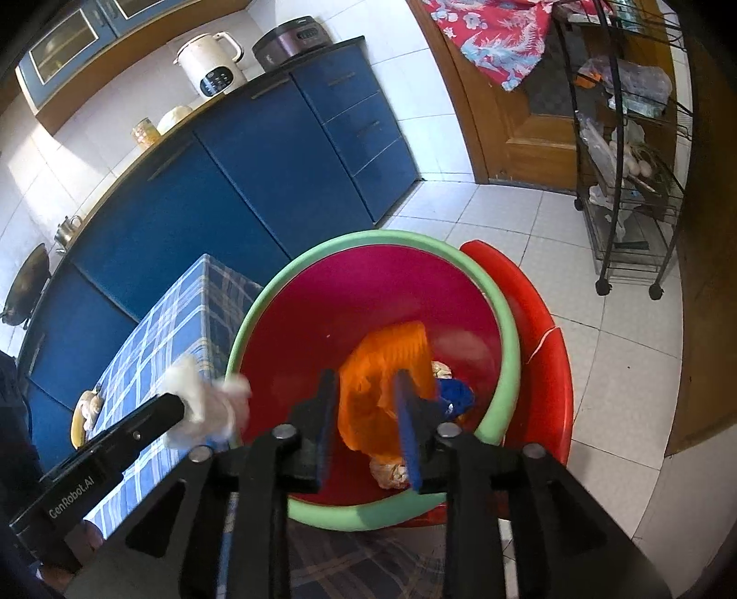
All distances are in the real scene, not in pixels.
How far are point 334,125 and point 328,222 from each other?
365 mm

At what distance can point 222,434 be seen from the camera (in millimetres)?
163

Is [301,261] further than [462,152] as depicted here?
No

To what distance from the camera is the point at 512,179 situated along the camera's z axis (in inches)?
38.89

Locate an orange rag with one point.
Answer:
(387, 383)

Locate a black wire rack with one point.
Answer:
(630, 152)

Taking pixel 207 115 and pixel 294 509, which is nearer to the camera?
pixel 294 509

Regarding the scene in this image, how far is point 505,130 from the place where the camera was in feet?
2.698

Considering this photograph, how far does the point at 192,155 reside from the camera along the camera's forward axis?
0.570 meters

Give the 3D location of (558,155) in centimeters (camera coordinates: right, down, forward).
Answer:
(70.6, -55.0, 76.0)

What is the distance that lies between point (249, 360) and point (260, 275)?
64.6cm

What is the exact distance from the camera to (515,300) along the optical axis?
8.43 inches

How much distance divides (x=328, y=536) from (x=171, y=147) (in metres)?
0.841

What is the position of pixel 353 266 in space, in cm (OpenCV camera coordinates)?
(-1.4, -3.9, 28.5)

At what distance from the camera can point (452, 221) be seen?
40.97 inches

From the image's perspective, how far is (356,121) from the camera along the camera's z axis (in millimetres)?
920

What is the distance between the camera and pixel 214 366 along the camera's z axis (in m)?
0.242

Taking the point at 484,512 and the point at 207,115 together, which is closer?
the point at 484,512

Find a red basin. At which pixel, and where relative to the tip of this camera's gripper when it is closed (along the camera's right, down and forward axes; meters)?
(543, 350), offset (0.129, -0.003, 0.048)

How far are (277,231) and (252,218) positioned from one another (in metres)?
0.102
